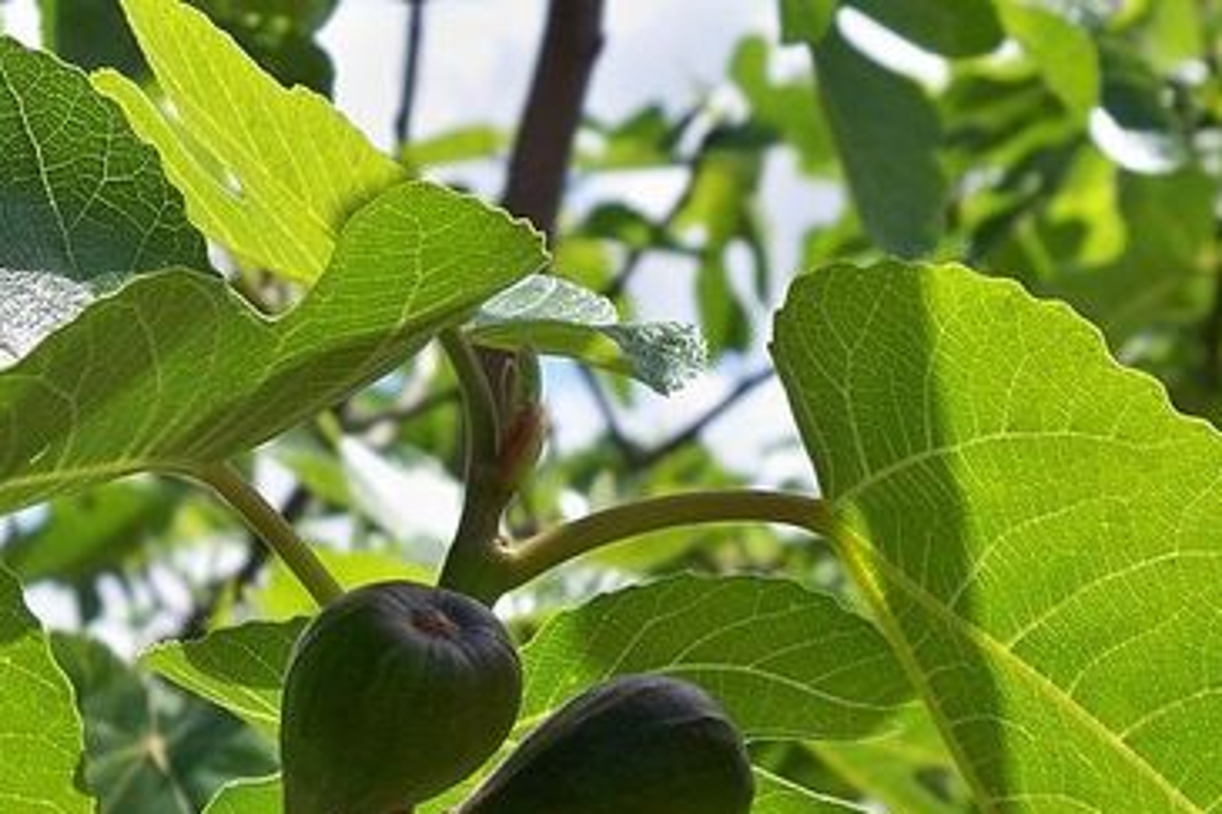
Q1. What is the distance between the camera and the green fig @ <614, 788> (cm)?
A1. Maybe 72.7 cm.

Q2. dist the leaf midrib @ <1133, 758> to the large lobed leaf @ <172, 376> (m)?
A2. It's about 0.192 m.

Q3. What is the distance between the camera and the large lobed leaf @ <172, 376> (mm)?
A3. Roughly 675 mm.

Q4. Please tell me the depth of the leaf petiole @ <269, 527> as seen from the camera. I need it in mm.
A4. That's 765 mm.

